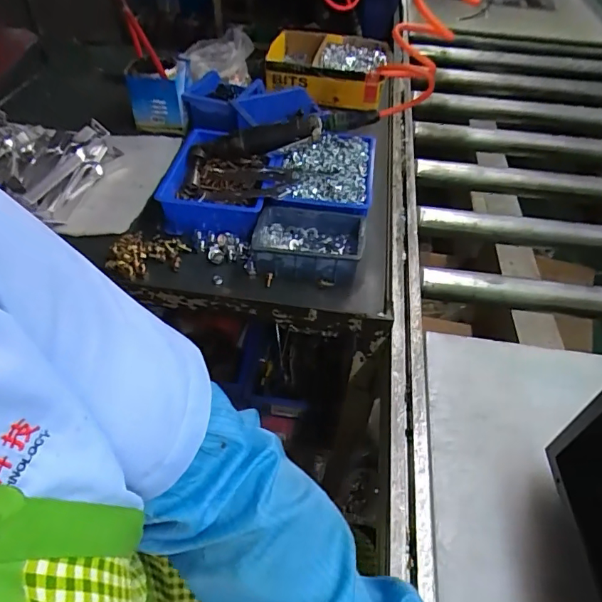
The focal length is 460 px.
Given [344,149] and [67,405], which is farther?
[344,149]

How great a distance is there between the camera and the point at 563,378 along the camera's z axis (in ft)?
1.74

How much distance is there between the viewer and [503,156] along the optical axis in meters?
1.01

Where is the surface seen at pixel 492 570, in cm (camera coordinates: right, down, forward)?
(17.3, 24.3, 41.9)

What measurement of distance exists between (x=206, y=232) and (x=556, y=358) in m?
0.48

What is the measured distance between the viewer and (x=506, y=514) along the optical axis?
44.6 cm

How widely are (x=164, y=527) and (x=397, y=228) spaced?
0.55m

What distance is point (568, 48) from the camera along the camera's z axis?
1.18 metres

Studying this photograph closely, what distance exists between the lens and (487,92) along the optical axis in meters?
1.07

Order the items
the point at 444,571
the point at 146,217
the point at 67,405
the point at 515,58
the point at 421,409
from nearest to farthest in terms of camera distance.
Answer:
the point at 67,405, the point at 444,571, the point at 421,409, the point at 146,217, the point at 515,58

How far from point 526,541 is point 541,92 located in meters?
1.02

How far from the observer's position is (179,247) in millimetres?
647

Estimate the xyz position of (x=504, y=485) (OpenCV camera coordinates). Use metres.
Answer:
(0.201, 0.183, 0.460)

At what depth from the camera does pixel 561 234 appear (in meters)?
0.76

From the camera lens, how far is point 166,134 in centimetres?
86.2

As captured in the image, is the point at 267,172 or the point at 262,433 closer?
the point at 262,433

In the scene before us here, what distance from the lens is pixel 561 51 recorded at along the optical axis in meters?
1.16

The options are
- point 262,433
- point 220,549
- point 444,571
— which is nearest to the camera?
point 220,549

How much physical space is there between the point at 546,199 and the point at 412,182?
297 mm

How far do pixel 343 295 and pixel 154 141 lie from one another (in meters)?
0.48

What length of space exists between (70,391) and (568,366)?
0.53 m

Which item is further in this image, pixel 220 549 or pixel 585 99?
pixel 585 99

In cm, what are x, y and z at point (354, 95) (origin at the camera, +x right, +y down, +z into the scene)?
(10.9, -42.4, 96.0)
